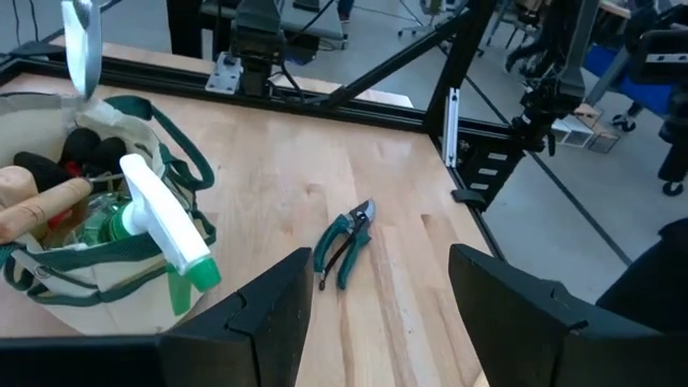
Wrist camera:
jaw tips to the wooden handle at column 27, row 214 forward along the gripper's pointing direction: 8 cm
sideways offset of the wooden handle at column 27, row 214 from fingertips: left 19 cm
